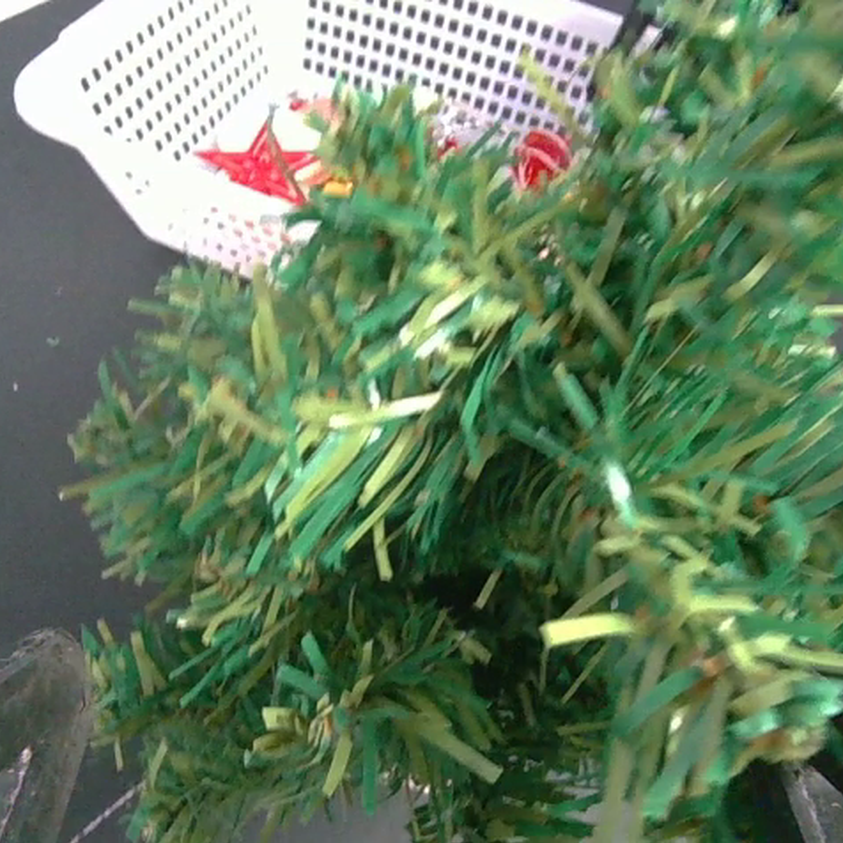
- Suppose the photo fades out column by column, beginning on the right. Is the white basket at <147, 84> gone before the middle of the picture?
A: yes
B: no
- B
- I want a half-size crop that excludes the red star at <254, 169>. Which half do I discard, right or left?
A: left
B: right
- A
